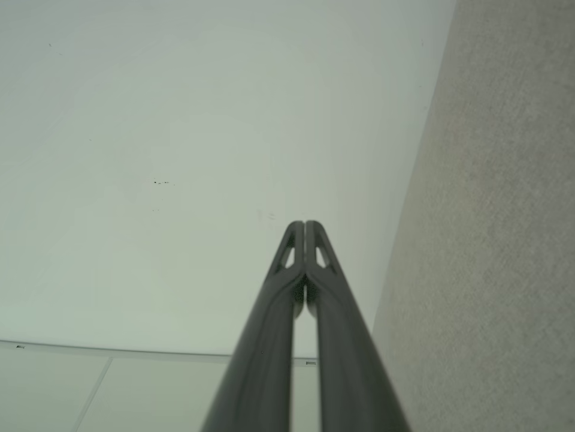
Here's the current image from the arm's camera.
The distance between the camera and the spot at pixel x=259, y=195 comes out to 67.3 cm.
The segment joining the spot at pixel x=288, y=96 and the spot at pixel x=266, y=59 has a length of 7.3 cm.
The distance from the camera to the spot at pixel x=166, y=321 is 86.6 cm.
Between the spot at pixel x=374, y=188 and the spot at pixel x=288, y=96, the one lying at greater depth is the spot at pixel x=374, y=188.
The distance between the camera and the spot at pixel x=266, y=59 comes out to 50.4 cm.
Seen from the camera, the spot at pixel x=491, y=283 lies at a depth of 18.9 cm.
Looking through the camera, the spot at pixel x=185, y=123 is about 58.4 cm away.
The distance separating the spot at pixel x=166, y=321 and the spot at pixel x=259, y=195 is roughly 49.7 cm.
